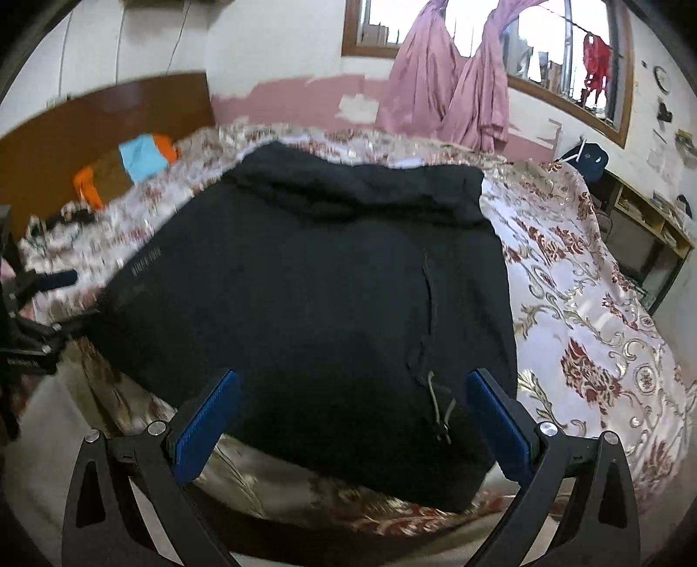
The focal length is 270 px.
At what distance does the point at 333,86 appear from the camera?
111.8 cm

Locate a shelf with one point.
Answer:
[660, 220]

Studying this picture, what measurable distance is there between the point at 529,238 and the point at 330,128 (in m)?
1.24

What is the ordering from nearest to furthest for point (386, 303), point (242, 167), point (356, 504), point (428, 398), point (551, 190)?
point (356, 504)
point (428, 398)
point (386, 303)
point (242, 167)
point (551, 190)

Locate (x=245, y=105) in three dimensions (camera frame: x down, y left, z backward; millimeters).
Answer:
(-1167, 643, -1250)

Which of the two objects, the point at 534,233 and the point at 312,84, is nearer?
the point at 534,233

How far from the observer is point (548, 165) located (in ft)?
3.02

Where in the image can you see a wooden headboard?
(100,117)

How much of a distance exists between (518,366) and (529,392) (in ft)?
0.11

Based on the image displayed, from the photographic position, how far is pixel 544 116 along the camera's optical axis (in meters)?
0.90

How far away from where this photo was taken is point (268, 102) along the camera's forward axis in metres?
1.23

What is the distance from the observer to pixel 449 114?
1035 mm

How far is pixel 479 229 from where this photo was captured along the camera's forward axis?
0.36m

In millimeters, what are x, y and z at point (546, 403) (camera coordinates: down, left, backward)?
(111, -202, -204)

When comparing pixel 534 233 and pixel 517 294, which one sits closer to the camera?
pixel 517 294

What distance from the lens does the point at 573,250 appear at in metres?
0.60

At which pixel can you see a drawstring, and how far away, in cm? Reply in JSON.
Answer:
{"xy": [436, 399], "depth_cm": 20.3}

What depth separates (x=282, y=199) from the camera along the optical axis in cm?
39.3

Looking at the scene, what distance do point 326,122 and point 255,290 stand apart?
1.39 meters

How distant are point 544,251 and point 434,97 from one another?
99.9 cm
